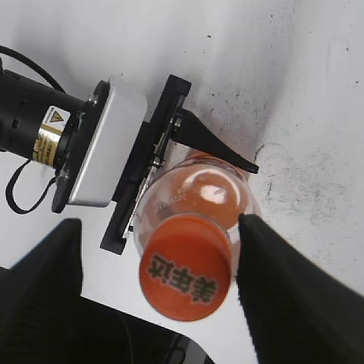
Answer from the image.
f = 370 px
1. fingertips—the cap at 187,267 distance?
approx 14 mm
